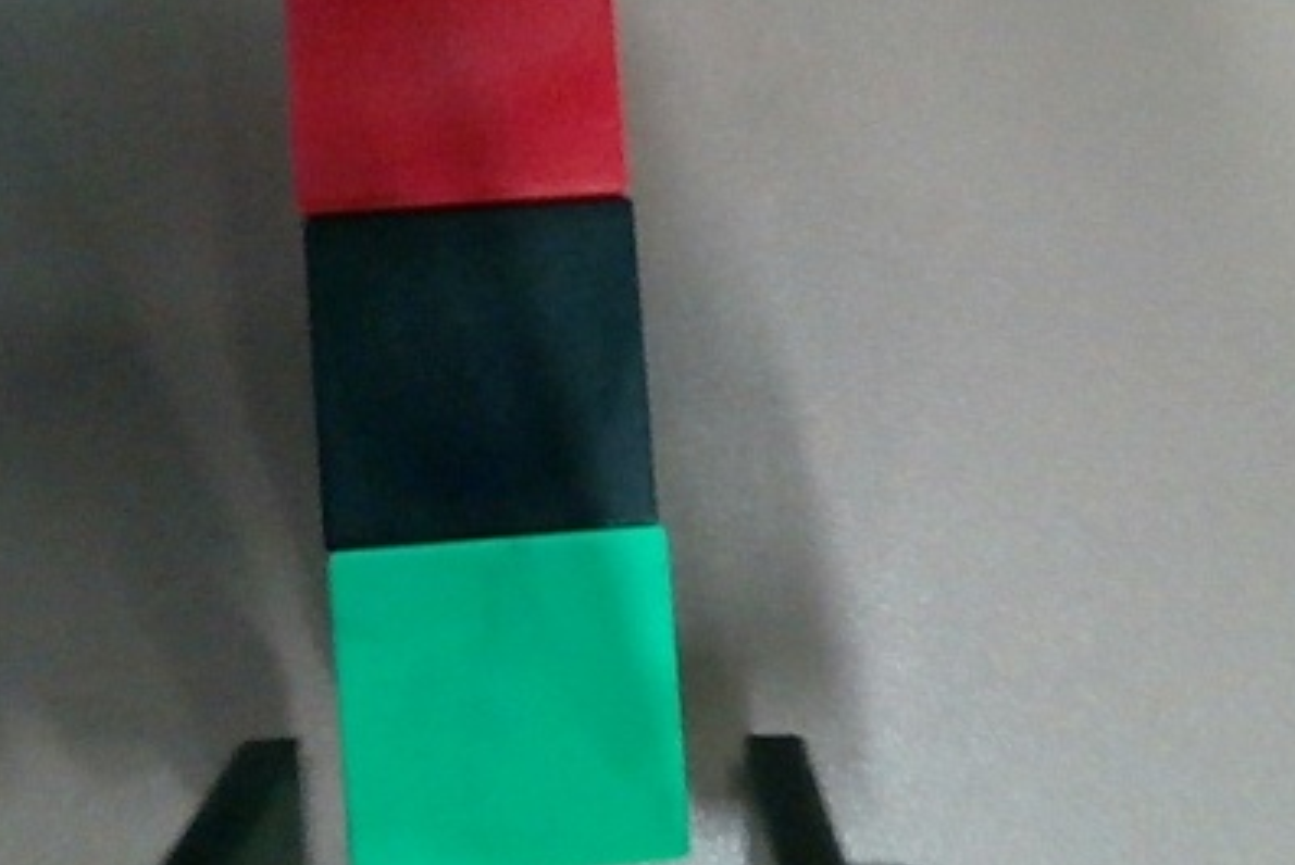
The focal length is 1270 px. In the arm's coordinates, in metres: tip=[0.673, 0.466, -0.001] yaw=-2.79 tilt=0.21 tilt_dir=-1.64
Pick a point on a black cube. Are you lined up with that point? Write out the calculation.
Black cube: at (481, 370)
Where the gripper would land: (522, 794)
Error right in the picture ≈ -0.005 m
Error up in the picture ≈ 0.053 m
Picture right, in the arm's axes = (cos(yaw), sin(yaw)) = (cos(-2.79), sin(-2.79)) = (-0.939, -0.344)
Picture up, in the arm's axes = (-sin(yaw), cos(yaw)) = (0.344, -0.939)
Move = error right * picture right + error up * picture up = -0.005 * (-0.939, -0.344) + 0.053 * (0.344, -0.939) = (0.023, -0.048) m
Goal = tip + move = (0.673, 0.466) + (0.023, -0.048) = (0.696, 0.418) m
Length of the move = sqrt(0.023^2 + (-0.048)^2) = 0.053 m
Lined up (within 0.02 m)? 0.053 >= 0.02, so no
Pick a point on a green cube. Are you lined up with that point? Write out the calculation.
Green cube: at (507, 713)
Where the gripper would land: (522, 794)
Error right in the picture ≈ -0.003 m
Error up in the picture ≈ 0.019 m
Picture right, in the arm's axes = (cos(yaw), sin(yaw)) = (cos(-2.79), sin(-2.79)) = (-0.939, -0.344)
Picture up, in the arm's axes = (-sin(yaw), cos(yaw)) = (0.344, -0.939)
Move = error right * picture right + error up * picture up = -0.003 * (-0.939, -0.344) + 0.019 * (0.344, -0.939) = (0.009, -0.017) m
Goal = tip + move = (0.673, 0.466) + (0.009, -0.017) = (0.682, 0.449) m
Length of the move = sqrt(0.009^2 + (-0.017)^2) = 0.019 m
Lined up (within 0.02 m)? 0.019 < 0.02, so yes
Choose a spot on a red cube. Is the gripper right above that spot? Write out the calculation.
Red cube: at (451, 34)
Where the gripper would land: (522, 794)
Error right in the picture ≈ -0.008 m
Error up in the picture ≈ 0.086 m
Picture right, in the arm's axes = (cos(yaw), sin(yaw)) = (cos(-2.79), sin(-2.79)) = (-0.939, -0.344)
Picture up, in the arm's axes = (-sin(yaw), cos(yaw)) = (0.344, -0.939)
Move = error right * picture right + error up * picture up = -0.008 * (-0.939, -0.344) + 0.086 * (0.344, -0.939) = (0.037, -0.078) m
Goal = tip + move = (0.673, 0.466) + (0.037, -0.078) = (0.710, 0.388) m
Length of the move = sqrt(0.037^2 + (-0.078)^2) = 0.086 m
Lined up (within 0.02 m)? 0.086 >= 0.02, so no
